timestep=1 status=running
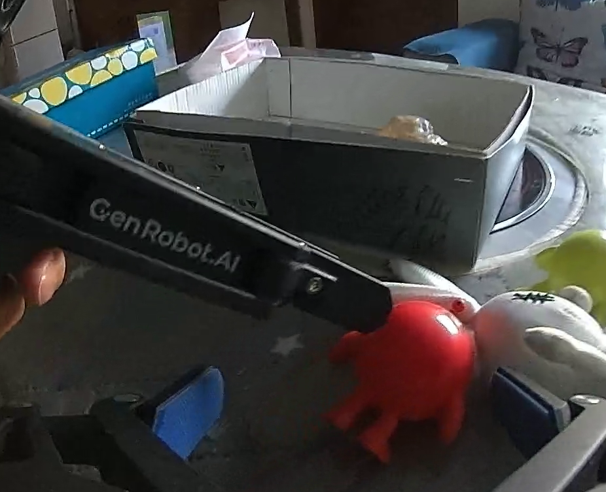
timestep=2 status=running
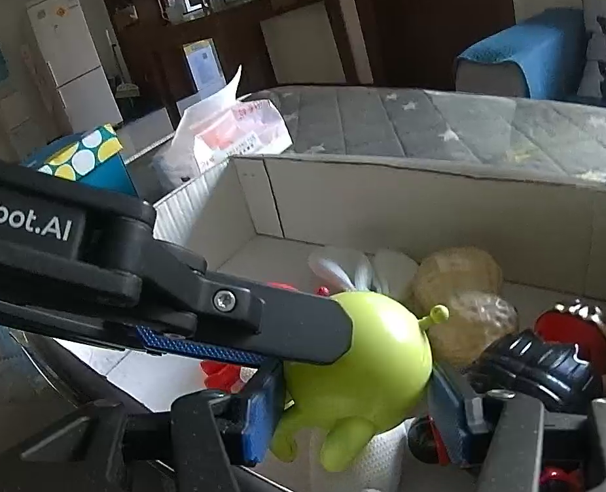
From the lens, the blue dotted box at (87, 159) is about 451 millimetres away.
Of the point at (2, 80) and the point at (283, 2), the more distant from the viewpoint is the point at (2, 80).
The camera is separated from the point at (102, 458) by 68 millimetres.
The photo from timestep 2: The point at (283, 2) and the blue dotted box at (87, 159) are 2077 millimetres apart.
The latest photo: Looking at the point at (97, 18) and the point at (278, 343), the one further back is the point at (97, 18).
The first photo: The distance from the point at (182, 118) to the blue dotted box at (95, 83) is 278 millimetres.
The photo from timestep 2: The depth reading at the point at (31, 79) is 3753 millimetres.
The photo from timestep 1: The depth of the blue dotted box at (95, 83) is 531 millimetres.
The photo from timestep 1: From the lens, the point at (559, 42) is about 1401 millimetres away.
